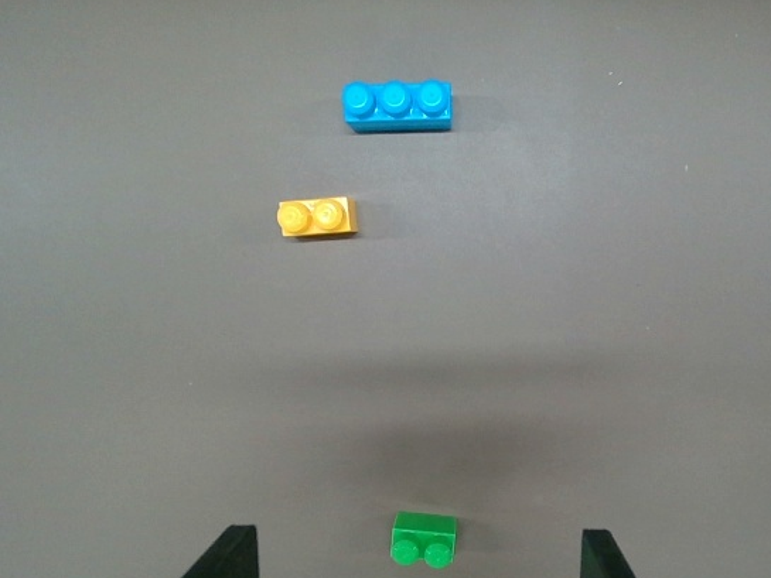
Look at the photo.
Nudging the blue brick at <393, 106> sideways with fingers on its right side in the camera's view: toward the gripper or away from the gripper?
Answer: away from the gripper
To set a cup at the far left of the pair in the image, next to which object should it go, the yellow block at <300, 216> or the green brick at <422, 537>?
Answer: the yellow block
If y grows downward from the top of the photo, does the yellow block at <300, 216> have a bigger y than the green brick at <422, 537>?
Answer: no
Rotate this image 180 degrees: would the yellow block at <300, 216> then appear higher than the green brick at <422, 537>?
Answer: no
